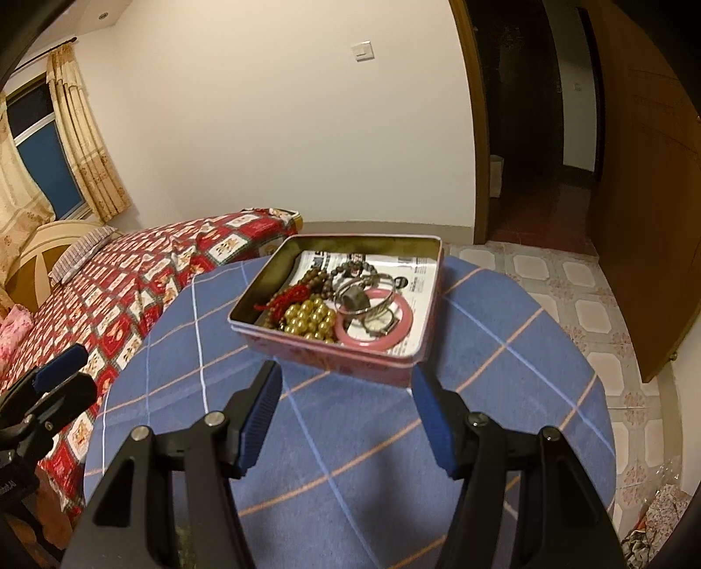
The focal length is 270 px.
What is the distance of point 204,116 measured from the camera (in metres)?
1.264

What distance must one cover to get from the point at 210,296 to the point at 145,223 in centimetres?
219.7

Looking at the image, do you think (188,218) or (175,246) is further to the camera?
(188,218)

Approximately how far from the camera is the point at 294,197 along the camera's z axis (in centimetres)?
153.6

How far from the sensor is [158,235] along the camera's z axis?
2.643 ft

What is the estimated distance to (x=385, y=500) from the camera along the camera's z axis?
14.5 cm

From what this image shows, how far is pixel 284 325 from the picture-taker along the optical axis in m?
0.268

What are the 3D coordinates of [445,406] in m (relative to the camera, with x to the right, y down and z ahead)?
(0.036, 0.038, 0.083)

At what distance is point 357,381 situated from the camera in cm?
22.8

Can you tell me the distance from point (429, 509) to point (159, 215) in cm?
258.3

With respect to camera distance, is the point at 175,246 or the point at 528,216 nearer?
the point at 175,246

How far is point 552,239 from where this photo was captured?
1.180 metres

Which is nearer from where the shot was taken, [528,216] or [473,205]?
[473,205]

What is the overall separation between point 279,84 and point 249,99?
8.49 inches

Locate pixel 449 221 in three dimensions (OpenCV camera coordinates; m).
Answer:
(0.564, -0.405, 1.285)

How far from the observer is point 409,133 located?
3.407ft

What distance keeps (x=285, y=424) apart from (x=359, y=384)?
73mm
